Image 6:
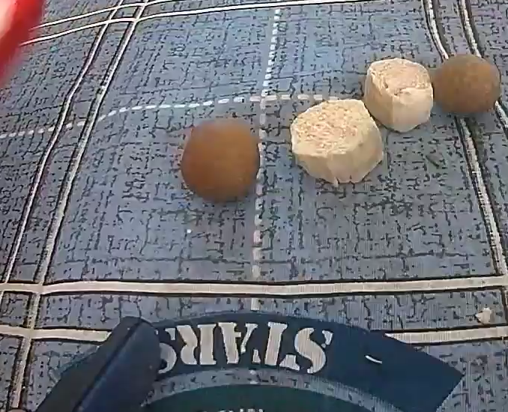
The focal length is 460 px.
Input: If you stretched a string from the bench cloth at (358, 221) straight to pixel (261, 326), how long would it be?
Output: 41 mm.
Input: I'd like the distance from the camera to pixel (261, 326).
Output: 118 mm.
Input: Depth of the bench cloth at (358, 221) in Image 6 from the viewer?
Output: 130 mm.
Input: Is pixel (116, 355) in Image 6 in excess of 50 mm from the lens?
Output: Yes.
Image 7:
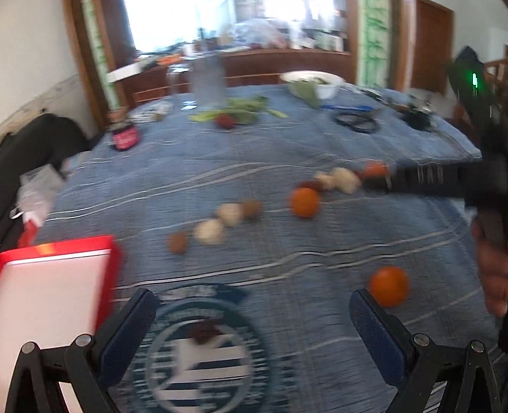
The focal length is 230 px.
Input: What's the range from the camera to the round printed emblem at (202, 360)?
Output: 149 mm.
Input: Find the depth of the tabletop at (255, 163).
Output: 326 mm.
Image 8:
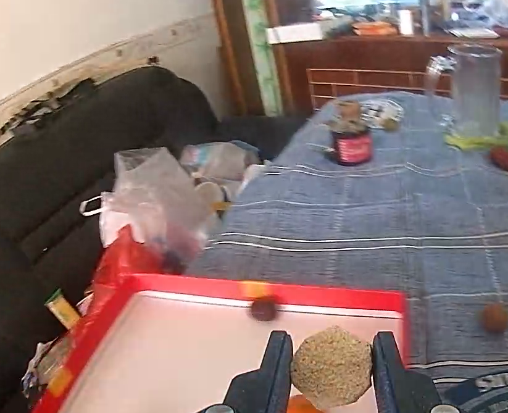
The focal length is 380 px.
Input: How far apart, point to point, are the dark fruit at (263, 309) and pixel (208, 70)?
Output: 1581 mm.
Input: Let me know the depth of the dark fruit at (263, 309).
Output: 308 mm.
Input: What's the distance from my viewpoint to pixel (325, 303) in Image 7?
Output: 176 mm.
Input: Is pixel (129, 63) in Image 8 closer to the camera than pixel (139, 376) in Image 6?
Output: No.
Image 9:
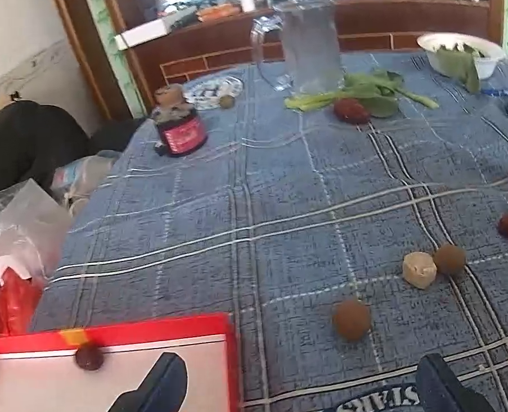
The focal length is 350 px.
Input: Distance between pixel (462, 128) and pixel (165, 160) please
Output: 371 mm.
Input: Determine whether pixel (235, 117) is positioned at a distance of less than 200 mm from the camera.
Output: No.
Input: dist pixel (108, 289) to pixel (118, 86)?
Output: 1379 mm.
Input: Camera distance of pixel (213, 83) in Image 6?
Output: 173 mm.
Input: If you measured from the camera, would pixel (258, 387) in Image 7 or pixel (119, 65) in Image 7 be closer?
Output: Pixel (258, 387) in Image 7.
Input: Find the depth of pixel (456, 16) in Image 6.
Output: 175 mm.
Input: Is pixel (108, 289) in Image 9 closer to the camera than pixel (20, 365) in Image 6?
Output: No.
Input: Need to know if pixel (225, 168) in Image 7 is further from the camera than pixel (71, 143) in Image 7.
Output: No.
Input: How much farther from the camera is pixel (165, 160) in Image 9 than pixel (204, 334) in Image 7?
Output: 279 mm.
